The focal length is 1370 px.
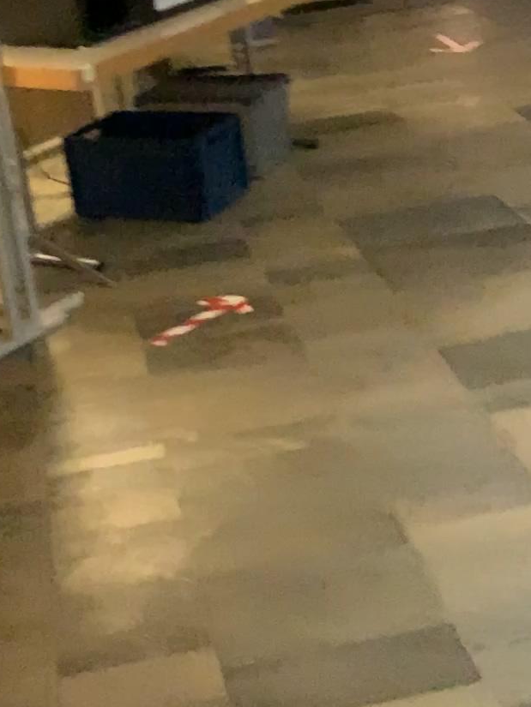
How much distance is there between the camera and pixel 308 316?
4.08m

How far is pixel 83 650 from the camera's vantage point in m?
2.67

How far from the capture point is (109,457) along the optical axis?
3403 mm

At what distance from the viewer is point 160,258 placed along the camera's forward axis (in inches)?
184

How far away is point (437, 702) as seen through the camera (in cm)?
242

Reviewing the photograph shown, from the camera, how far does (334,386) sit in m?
3.62
